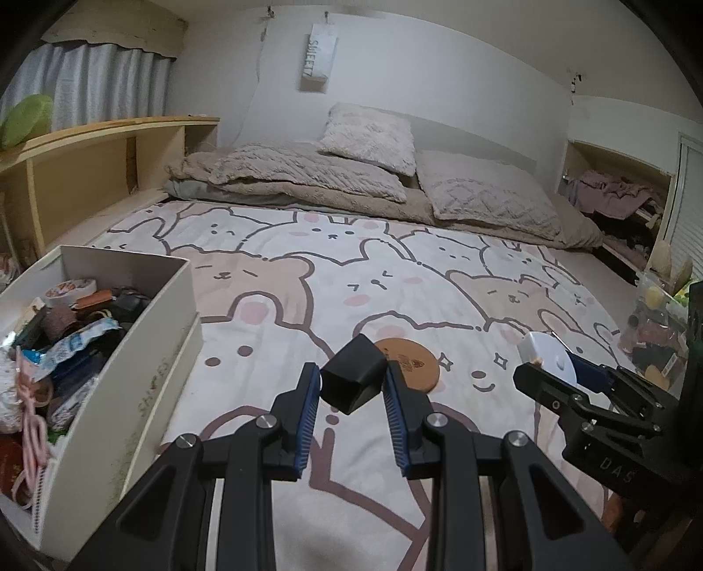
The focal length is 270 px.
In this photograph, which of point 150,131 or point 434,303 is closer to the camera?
point 434,303

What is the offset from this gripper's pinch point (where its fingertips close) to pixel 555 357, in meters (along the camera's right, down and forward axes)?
(0.140, 0.003, 0.010)

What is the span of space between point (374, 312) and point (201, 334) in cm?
25.4

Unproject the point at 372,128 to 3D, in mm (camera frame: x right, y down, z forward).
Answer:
(92, -668, 891)

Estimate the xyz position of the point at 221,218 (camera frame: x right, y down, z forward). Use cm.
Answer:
(-34.9, -22.8, 65.8)

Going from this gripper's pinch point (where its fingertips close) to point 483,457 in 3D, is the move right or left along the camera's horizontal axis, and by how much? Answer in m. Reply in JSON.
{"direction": "right", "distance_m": 0.041}

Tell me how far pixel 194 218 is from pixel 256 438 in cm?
74.1

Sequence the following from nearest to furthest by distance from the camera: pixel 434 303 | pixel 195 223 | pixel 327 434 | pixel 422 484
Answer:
pixel 422 484 → pixel 327 434 → pixel 434 303 → pixel 195 223

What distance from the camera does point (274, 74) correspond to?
0.876 m

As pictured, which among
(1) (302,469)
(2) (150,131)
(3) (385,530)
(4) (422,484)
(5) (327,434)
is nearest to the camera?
(1) (302,469)

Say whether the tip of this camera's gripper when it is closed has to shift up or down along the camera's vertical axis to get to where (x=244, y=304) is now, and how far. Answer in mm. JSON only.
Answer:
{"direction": "up", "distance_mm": 30}

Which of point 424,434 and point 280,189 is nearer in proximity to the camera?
point 424,434

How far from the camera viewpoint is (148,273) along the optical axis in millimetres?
250

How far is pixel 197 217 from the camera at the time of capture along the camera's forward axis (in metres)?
0.636

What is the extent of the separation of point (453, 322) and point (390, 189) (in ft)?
1.972

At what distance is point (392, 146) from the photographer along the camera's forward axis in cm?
90.5

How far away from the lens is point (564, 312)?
0.501 m

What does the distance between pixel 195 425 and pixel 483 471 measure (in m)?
0.250

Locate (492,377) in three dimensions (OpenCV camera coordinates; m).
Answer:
(0.196, 0.104, 0.321)

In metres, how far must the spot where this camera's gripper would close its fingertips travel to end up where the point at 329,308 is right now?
0.292

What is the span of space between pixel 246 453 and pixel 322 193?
846mm

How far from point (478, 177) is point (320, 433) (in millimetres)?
1083

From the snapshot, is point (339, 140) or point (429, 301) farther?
point (339, 140)

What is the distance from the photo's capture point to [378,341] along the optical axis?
1.160 ft

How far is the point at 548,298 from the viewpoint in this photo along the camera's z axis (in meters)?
0.552

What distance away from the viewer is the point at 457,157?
1.001m

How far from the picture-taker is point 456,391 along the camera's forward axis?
0.299m
